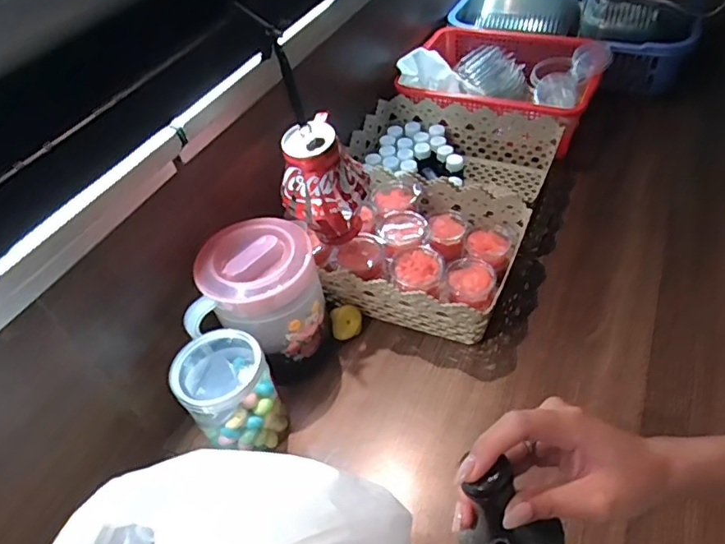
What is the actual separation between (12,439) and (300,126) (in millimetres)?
368

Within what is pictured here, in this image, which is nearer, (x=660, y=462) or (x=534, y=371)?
(x=660, y=462)

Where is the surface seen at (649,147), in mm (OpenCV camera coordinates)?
(637, -276, 1159)

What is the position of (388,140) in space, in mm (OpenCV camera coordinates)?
(42, -206, 853)

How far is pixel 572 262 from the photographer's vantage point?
2.342 feet

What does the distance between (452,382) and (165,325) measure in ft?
1.04

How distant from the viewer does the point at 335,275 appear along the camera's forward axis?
25.13 inches

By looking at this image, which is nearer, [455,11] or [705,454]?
[705,454]

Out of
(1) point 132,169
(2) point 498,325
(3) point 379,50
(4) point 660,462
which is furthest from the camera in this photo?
(3) point 379,50

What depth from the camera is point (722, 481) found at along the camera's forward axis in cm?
33.5

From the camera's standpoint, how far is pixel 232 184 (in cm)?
59.1

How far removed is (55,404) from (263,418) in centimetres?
17.8

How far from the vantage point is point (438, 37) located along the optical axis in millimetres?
1015

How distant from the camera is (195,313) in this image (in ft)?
1.81

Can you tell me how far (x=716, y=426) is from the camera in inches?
21.19

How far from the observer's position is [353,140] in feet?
2.76

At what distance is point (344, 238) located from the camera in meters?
0.63

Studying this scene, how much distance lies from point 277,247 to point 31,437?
0.27 metres

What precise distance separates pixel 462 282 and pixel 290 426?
10.07 inches

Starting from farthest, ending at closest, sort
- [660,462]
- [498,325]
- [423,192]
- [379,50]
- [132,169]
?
[379,50] > [423,192] > [498,325] > [132,169] > [660,462]

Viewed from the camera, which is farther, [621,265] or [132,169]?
[621,265]

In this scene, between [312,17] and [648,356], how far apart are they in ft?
1.86

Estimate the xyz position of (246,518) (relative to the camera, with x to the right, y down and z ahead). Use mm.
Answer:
(-84, 180, 407)
